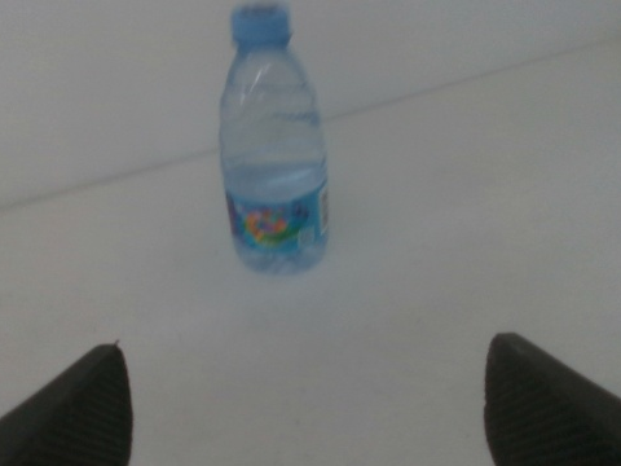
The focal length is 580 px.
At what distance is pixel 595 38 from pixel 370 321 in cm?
54.2

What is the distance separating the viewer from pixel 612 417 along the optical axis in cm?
8.5

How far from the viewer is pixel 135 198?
471 millimetres

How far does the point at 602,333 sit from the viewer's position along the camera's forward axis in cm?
32.8

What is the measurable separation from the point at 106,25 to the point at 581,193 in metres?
0.37

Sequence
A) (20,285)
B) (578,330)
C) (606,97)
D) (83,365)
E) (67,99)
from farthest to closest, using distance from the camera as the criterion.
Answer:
(606,97) > (67,99) > (20,285) > (578,330) > (83,365)

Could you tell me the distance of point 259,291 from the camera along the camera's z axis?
0.37m

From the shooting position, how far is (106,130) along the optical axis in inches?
18.76

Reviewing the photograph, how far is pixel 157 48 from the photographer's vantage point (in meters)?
0.46

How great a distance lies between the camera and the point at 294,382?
12.18 inches

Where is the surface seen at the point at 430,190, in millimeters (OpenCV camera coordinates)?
(92, -33, 456)

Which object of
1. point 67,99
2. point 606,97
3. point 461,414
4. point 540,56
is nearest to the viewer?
point 461,414

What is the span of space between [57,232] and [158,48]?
0.16m

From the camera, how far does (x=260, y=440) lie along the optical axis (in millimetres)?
281

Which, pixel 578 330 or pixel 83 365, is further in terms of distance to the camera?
pixel 578 330

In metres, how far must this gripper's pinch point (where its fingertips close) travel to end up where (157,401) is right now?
0.21

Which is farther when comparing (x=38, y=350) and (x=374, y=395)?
(x=38, y=350)

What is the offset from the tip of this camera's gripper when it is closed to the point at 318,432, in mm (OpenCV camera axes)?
(4, 68, 165)

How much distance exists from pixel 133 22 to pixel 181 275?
201 mm

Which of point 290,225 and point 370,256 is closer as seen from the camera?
point 290,225

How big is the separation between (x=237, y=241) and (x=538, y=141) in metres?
0.29

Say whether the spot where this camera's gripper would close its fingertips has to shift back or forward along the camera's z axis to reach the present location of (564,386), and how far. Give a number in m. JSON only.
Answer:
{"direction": "back", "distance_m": 0.025}

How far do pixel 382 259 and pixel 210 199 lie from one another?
0.15 m

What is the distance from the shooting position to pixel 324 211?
370mm

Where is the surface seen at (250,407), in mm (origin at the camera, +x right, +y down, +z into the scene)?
(-31, 89, 298)

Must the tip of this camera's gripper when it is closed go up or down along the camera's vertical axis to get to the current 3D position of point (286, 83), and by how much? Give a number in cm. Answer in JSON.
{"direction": "up", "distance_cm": 11.1}

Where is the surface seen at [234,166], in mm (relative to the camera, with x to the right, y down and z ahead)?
(-43, -38, 331)
